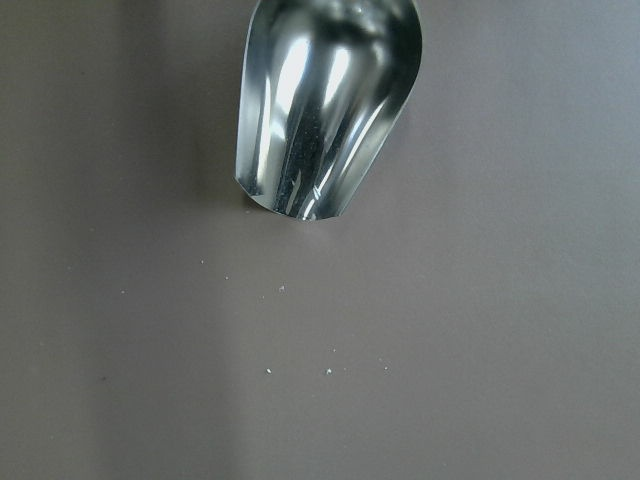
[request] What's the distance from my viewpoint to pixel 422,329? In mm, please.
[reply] Depth: 308 millimetres.
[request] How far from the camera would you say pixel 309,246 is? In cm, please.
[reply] The depth is 30.0 centimetres.
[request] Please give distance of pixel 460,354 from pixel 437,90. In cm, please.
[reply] approx 17.5 centimetres
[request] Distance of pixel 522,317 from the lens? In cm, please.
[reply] Depth: 31.1 centimetres.
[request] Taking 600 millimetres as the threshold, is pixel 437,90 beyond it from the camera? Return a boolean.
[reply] false
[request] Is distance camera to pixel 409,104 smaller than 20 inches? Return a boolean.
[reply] true
